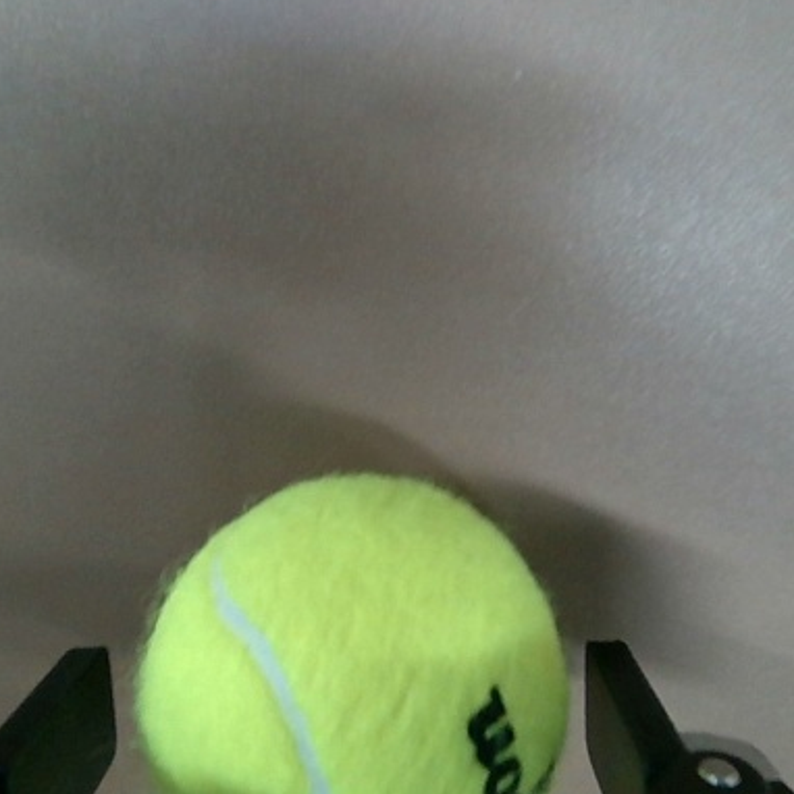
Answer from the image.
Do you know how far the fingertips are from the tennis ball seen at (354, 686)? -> 6.4 cm
